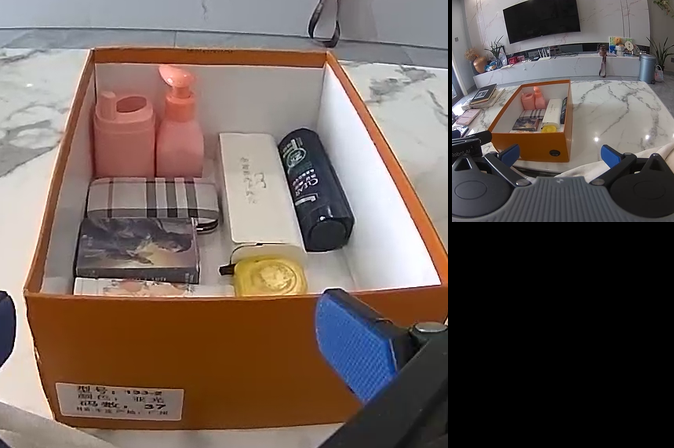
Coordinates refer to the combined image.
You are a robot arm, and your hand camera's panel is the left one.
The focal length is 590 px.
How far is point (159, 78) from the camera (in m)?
0.49
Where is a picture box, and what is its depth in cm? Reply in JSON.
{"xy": [136, 252], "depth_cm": 40.3}
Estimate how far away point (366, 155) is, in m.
0.38
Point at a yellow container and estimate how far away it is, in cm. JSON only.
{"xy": [271, 275], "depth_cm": 38.7}
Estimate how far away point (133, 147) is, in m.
0.47
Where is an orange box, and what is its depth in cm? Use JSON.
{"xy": [241, 361], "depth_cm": 27.4}
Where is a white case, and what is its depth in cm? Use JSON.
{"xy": [254, 190], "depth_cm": 45.4}
